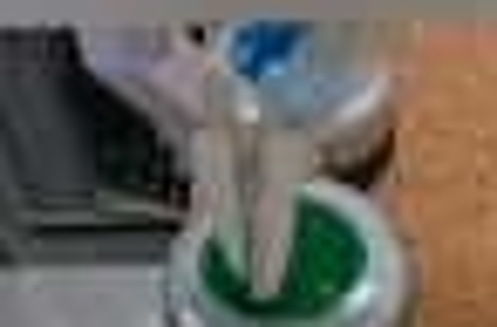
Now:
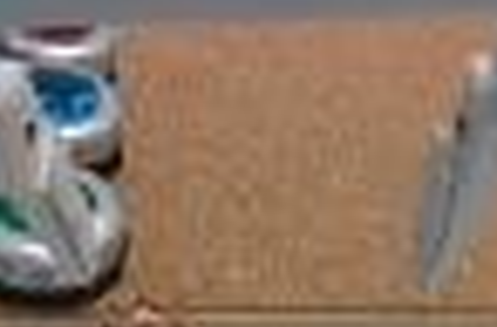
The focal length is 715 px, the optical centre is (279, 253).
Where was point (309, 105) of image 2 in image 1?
out of view
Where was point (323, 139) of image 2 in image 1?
out of view
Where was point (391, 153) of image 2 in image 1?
out of view
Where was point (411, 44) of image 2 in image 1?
out of view
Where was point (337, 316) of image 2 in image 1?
out of view
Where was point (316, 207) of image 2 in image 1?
out of view
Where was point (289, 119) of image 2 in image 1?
out of view
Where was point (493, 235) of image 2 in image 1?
out of view
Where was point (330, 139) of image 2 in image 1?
out of view
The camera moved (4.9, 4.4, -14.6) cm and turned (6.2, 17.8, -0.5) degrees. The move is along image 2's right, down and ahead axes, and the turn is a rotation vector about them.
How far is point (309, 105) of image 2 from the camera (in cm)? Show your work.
Same point in image 1: out of view, so can't triangulate
Depth by eye ≈ 48.4 cm
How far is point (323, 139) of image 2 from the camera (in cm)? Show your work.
Same point in image 1: out of view, so can't triangulate
Depth by eye ≈ 46.1 cm
